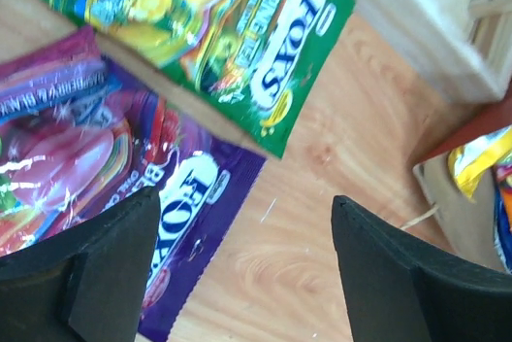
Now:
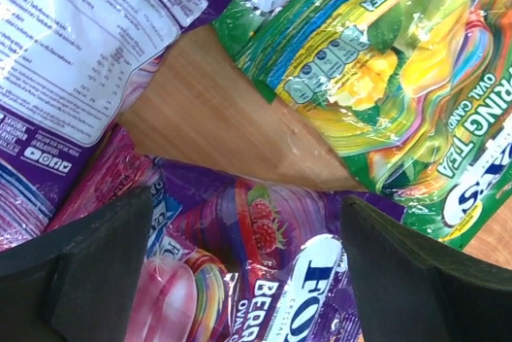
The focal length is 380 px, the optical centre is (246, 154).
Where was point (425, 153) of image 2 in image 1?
[221, 50]
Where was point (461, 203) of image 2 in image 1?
[266, 88]
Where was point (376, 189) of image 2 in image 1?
[196, 89]
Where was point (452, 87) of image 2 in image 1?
[232, 2]
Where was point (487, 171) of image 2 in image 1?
[276, 58]
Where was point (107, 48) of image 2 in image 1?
out of view
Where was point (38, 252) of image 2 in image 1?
on the gripper
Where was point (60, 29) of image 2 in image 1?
out of view
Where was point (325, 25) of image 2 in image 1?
out of view
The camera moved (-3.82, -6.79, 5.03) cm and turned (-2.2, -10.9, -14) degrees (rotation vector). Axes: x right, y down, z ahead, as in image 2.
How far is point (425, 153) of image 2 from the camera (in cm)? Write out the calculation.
In image 1: (221, 50)
Lens distortion: small
Without the rotation = (221, 50) rotated by (2.2, 10.9, 14) degrees = (321, 39)
Shift in y = 39 − 153 = -114 px
Pixels from centre = 39 − 154 = -115 px
Depth = (focal length × move down − pixels from centre × move ahead) ÷ shift = (380 × (-6.79) − (-115) × 5.03) ÷ (-114) = (-2580.2 − (-578.45)) ÷ (-114) = -2001.75 ÷ (-114) = 17.6 cm
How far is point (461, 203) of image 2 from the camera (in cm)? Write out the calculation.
In image 1: (266, 88)
Lens distortion: small
Without the rotation = (266, 88) rotated by (2.2, 10.9, 14) degrees = (358, 87)
Shift in y = 87 − 203 = -116 px
Pixels from centre = 87 − 154 = -67 px
Depth = (focal length × move down − pixels from centre × move ahead) ÷ shift = (380 × (-6.79) − (-67) × 5.03) ÷ (-116) = (-2580.2 − (-337.01)) ÷ (-116) = -2243.19 ÷ (-116) = 19.3 cm
